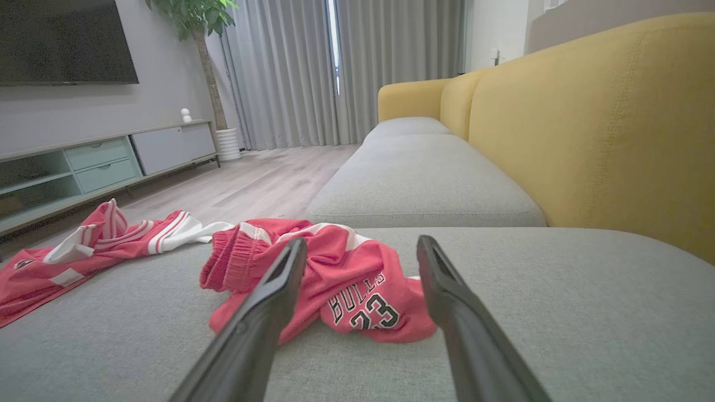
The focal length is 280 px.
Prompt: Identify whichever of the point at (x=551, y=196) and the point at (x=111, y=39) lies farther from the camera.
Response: The point at (x=111, y=39)

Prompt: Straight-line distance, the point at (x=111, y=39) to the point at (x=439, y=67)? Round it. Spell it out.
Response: Three hundred eleven centimetres

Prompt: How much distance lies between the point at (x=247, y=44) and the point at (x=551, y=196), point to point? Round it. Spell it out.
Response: Three hundred ninety-eight centimetres

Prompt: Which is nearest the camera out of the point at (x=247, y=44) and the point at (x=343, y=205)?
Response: The point at (x=343, y=205)

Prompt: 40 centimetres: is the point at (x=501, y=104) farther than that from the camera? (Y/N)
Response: Y

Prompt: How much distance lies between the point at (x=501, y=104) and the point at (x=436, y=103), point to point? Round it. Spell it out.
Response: One hundred seventy-four centimetres

